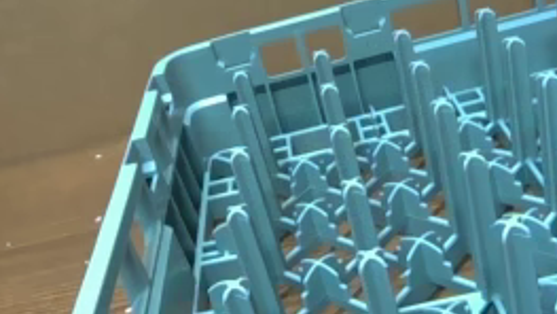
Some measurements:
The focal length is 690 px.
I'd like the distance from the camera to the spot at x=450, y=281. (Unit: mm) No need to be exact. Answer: As far as I can tell, the spot at x=450, y=281 is 367 millimetres from the camera.
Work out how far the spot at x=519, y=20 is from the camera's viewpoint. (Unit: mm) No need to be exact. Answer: As far as I can tell, the spot at x=519, y=20 is 477 millimetres from the camera.
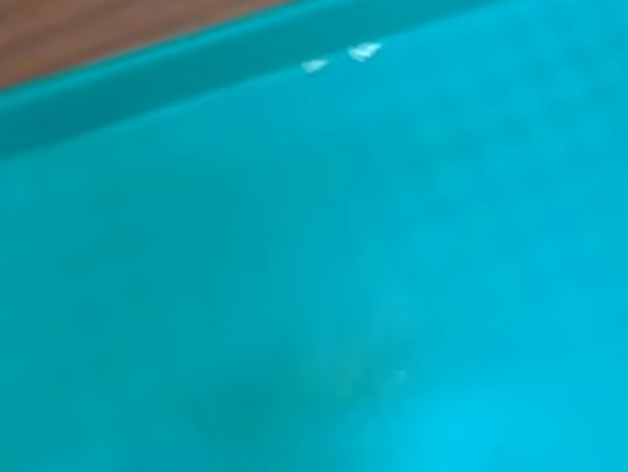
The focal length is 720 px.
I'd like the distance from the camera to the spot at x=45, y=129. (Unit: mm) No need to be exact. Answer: As far as I can tell, the spot at x=45, y=129 is 236 millimetres from the camera.
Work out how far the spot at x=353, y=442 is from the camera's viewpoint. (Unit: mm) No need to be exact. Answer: As far as I can tell, the spot at x=353, y=442 is 207 millimetres from the camera.
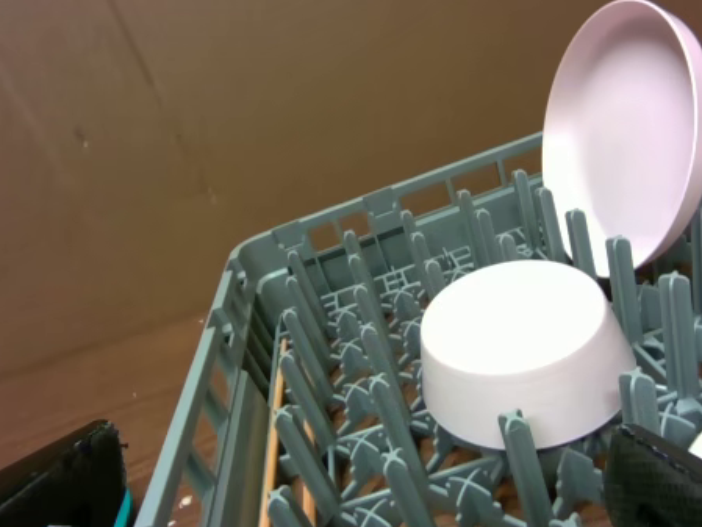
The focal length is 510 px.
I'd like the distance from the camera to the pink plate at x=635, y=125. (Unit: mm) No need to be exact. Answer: As far as I can tell, the pink plate at x=635, y=125 is 350 millimetres from the camera.
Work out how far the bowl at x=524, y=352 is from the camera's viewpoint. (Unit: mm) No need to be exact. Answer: As far as I can tell, the bowl at x=524, y=352 is 241 millimetres from the camera.
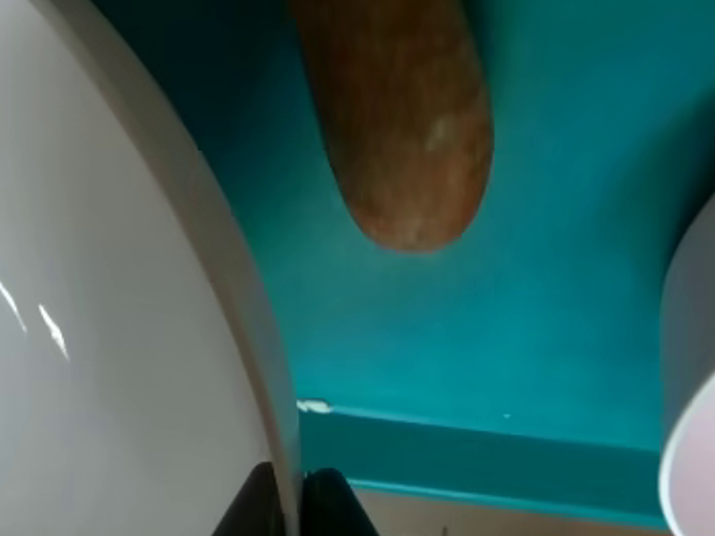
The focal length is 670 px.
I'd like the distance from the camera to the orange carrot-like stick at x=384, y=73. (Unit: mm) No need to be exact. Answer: As far as I can tell, the orange carrot-like stick at x=384, y=73 is 99 millimetres from the camera.
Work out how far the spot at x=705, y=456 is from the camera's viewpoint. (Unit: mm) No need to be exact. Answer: As far as I can tell, the spot at x=705, y=456 is 146 millimetres from the camera.
